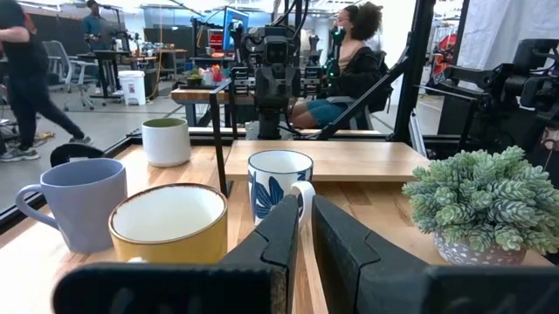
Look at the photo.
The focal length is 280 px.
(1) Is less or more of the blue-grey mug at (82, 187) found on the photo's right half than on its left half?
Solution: less
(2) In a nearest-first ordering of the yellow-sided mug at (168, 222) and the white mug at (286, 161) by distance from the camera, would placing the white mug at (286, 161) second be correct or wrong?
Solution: correct
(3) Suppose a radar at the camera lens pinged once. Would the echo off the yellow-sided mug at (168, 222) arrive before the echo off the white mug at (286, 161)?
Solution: yes
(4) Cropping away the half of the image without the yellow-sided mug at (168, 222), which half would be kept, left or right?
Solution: left
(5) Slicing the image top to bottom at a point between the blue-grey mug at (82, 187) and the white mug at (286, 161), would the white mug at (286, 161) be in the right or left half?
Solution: right
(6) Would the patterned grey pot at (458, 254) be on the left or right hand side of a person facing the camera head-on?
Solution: left
